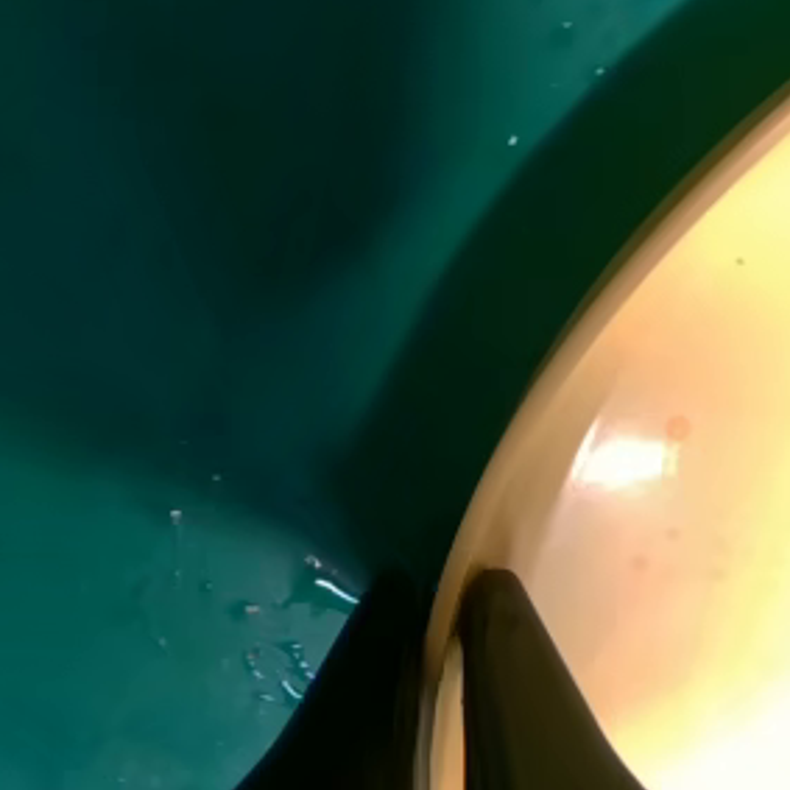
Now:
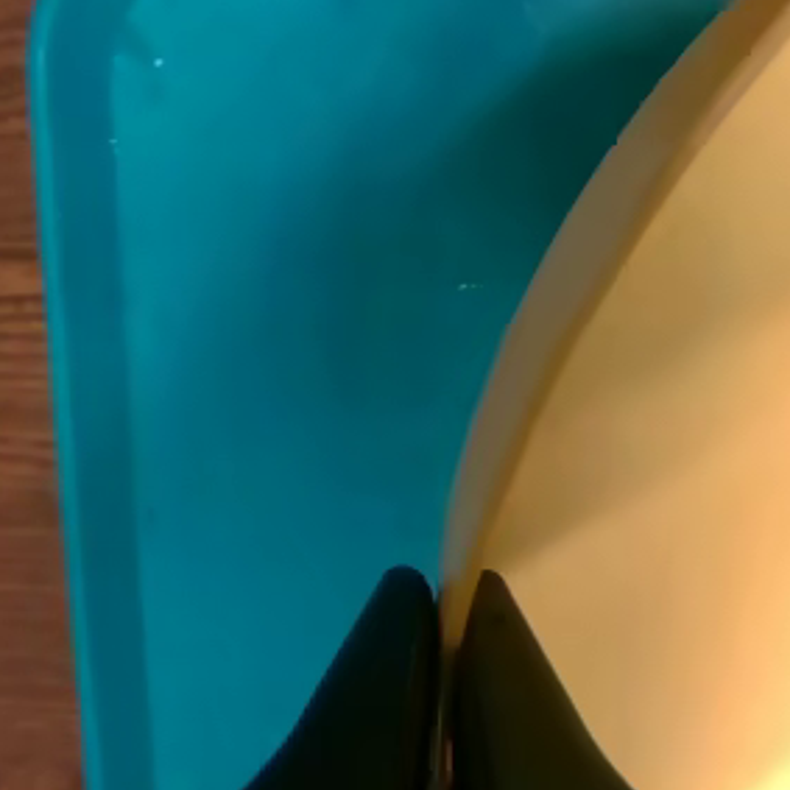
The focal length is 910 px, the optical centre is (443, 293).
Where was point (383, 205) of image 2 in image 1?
[154, 460]
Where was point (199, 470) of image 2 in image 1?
out of view
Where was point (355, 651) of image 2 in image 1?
on the gripper
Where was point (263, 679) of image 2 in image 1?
out of view
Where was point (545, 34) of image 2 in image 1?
[574, 58]
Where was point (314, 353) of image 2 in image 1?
[28, 730]
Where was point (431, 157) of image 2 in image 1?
[268, 357]
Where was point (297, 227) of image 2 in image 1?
out of view
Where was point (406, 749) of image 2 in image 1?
on the gripper
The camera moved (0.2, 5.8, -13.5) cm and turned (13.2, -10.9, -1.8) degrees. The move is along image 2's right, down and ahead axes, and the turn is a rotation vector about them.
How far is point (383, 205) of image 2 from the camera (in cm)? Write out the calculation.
Same point in image 1: (154, 460)
Lens distortion: small
Corrected for the turn = (154, 460) rotated by (-13.2, 10.9, 1.8) degrees = (315, 671)
Disparity in y = 671 - 205 = 466 px
Pixels from centre = 671 - 293 = 378 px
Depth = (focal length · move down - pixels from centre · move ahead) / disparity = (910 · 5.8 - 378 · (-13.5)) / 466 = (5278 - (-5103)) / 466 = 10381 / 466 = 22.3 cm
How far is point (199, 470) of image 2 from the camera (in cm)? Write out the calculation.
Same point in image 1: out of view, so can't triangulate
Depth by eye ≈ 24.4 cm
